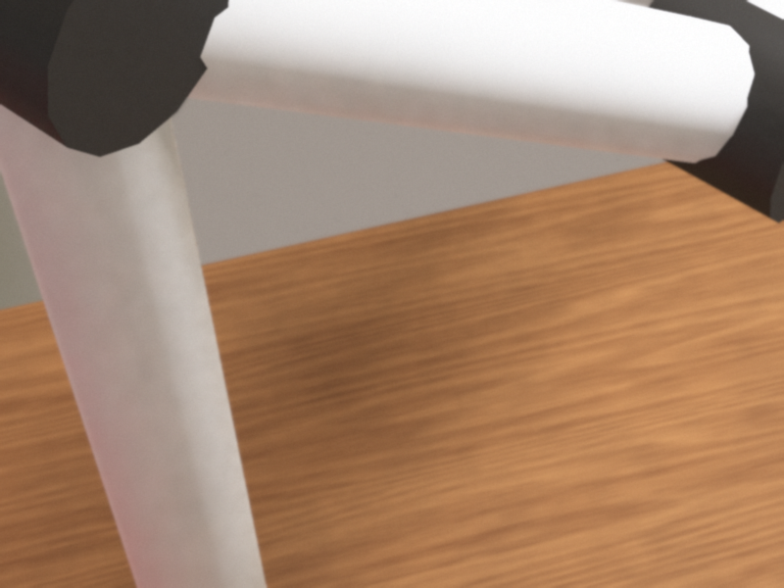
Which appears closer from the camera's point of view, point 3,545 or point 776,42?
point 776,42

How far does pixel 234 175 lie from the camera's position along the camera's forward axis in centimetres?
201.8

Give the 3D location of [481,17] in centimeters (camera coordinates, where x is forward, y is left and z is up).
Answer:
(51.3, -2.5, 7.9)

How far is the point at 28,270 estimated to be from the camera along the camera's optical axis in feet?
6.358

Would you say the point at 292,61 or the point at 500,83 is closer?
the point at 292,61

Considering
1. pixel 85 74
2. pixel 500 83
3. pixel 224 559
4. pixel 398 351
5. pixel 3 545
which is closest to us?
pixel 85 74

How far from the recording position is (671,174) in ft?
3.448

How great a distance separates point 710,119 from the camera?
0.588 metres

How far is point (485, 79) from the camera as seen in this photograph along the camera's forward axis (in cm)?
51.8

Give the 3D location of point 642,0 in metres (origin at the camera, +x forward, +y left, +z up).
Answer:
(2.185, -0.302, 0.354)

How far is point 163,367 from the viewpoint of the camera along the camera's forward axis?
0.545 meters

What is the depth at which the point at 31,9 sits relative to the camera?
408mm

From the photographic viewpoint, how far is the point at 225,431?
602mm

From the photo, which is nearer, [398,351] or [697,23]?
[697,23]

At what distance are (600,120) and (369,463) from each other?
407mm

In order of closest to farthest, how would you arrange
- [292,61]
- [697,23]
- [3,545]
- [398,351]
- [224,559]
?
[292,61], [697,23], [224,559], [3,545], [398,351]

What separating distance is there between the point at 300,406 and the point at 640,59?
0.435m

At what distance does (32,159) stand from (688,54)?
0.221 m

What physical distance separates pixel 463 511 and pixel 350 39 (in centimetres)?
47.0

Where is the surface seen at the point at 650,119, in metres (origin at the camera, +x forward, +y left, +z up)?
(0.570, -0.081, 0.055)

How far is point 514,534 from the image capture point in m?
0.904

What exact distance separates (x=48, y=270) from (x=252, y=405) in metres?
0.451

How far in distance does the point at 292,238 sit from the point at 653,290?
0.997 metres
